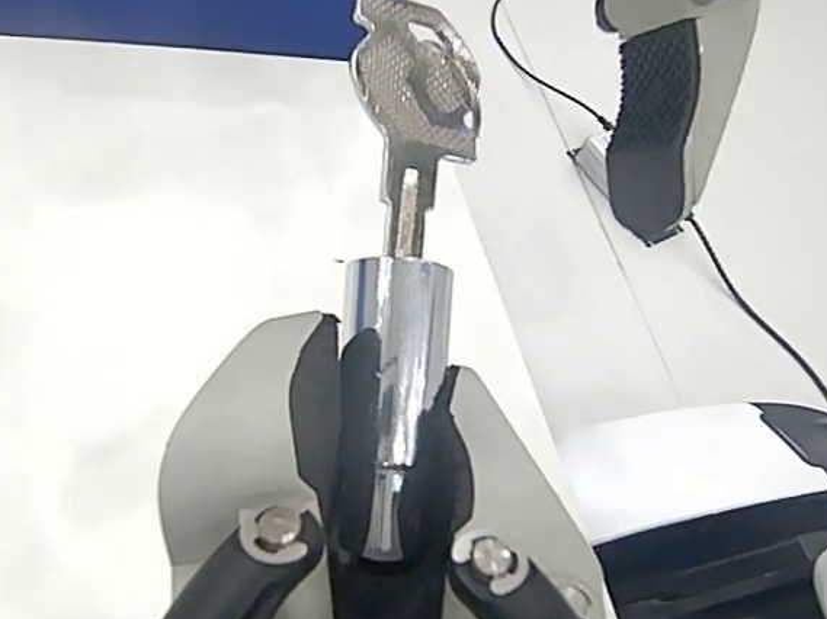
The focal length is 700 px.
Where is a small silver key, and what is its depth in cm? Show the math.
Position in the image: (412, 67)
Edges: (376, 125), (478, 106)
Size in pixels = √((478 - 376)² + (125 - 106)²) = 104 px
Physical size ≈ 1.9 cm
Depth = focal length · physical size / size in pixels = 700 · 1.9 / 104 = 12.8 cm
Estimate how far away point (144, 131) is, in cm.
48.9
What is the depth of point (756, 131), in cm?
191.2
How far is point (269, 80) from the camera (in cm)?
55.0
